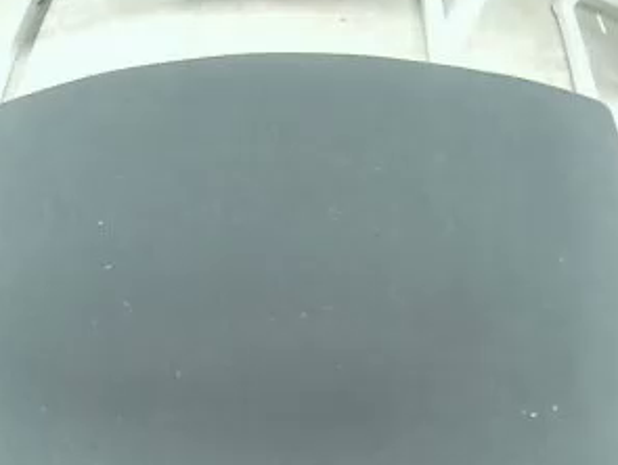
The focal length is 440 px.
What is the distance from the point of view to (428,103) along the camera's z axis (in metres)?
0.375

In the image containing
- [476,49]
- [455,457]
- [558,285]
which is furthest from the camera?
[476,49]

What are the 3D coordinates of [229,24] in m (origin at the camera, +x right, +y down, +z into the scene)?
(-0.257, -0.707, 1.345)

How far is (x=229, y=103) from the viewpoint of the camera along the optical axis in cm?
38.0

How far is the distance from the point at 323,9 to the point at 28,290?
1.313 m

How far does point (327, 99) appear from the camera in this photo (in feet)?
1.239

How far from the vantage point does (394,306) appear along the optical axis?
32.7cm

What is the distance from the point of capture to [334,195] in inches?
13.88

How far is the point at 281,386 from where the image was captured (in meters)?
0.313

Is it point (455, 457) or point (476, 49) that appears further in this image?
point (476, 49)

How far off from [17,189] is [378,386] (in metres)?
0.382

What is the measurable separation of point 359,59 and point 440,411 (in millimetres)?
312

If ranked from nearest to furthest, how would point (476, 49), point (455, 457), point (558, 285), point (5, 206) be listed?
point (455, 457), point (558, 285), point (5, 206), point (476, 49)

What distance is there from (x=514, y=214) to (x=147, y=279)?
0.998ft

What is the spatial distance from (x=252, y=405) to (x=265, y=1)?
1.417 metres

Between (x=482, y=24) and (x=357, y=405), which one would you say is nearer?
(x=357, y=405)

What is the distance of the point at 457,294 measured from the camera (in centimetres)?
32.9

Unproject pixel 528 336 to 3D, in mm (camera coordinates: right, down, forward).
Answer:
(177, 75, 318)

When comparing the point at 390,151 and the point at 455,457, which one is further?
the point at 390,151

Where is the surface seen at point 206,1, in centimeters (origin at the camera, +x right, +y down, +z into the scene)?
(-35.0, -83.8, 138.6)

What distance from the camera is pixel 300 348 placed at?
321mm

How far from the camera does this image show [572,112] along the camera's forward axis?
0.376 metres

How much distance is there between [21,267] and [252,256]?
220mm
